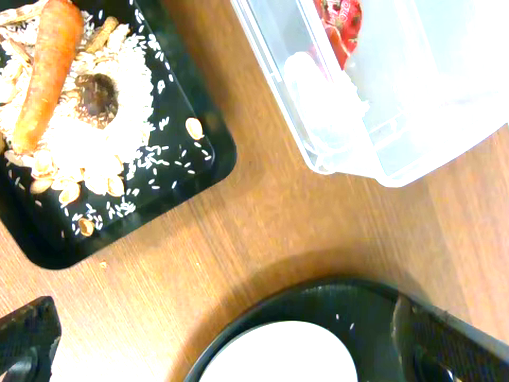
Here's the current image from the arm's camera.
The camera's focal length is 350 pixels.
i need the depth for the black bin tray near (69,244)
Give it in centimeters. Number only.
28.8

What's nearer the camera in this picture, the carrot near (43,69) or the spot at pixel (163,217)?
carrot near (43,69)

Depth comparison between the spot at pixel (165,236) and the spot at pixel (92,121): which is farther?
spot at pixel (165,236)

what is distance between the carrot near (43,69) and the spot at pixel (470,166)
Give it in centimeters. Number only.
47.5

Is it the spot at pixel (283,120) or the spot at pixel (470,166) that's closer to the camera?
spot at pixel (283,120)

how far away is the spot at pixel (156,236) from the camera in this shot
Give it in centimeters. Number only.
31.7

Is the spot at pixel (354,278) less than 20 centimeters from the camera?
no

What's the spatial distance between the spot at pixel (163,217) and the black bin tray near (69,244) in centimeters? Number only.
8.4

